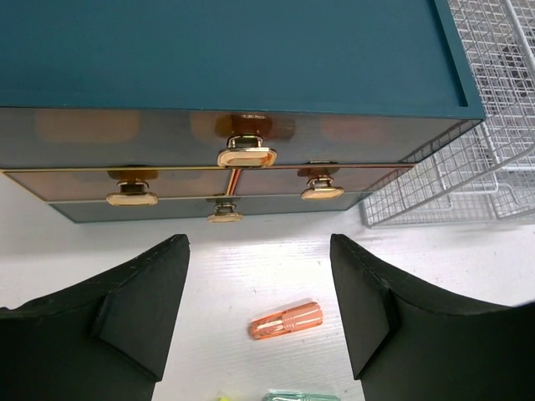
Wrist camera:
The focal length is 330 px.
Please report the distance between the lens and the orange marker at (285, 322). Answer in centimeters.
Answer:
Maybe 36.7 centimeters.
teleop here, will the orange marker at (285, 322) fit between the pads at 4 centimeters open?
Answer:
yep
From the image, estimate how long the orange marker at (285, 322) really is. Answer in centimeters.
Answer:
Looks like 8.8 centimeters.
